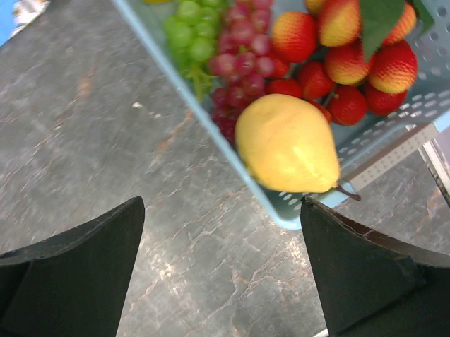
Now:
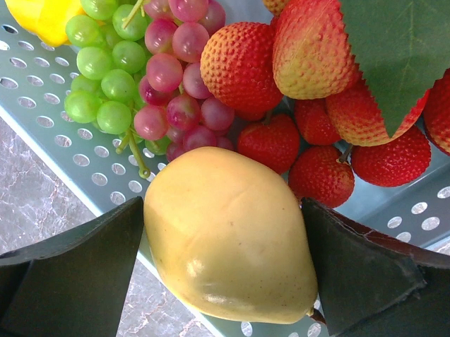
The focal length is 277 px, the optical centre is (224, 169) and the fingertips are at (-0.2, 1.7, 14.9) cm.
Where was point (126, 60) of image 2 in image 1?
[211, 18]
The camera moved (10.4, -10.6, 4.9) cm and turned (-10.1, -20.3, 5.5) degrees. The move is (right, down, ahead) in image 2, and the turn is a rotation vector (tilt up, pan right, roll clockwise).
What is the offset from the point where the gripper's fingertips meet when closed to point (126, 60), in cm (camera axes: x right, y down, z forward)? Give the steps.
Match in image 1: (211, 18)
Lens distortion: small
Without the rotation = (211, 18) rotated by (10.1, 20.3, -5.5) degrees = (297, -64)
Parallax in x = 297 - 126 = 171 px
Pixels from centre = 297 - 224 = 73 px
Depth = (focal length * move right - pixels from centre * move ahead) / parallax = (277 * 10.4 - 73 * 4.9) / 171 = (2880.8 - 357.7) / 171 = 2523.1 / 171 = 14.8 cm
Right of the camera = (x - centre x) * depth / focal length = (126 - 224) * 14.8 / 277 = -5.2 cm
Down from the camera = (y - centre y) * depth / focal length = (60 - 169) * 14.8 / 277 = -5.8 cm
Offset = (right, down, depth) - fingertips = (-5.2, -5.8, 14.8) - (-0.2, 1.7, 14.9) = (-5.0, -7.5, -0.1) cm
Between the fingers? no
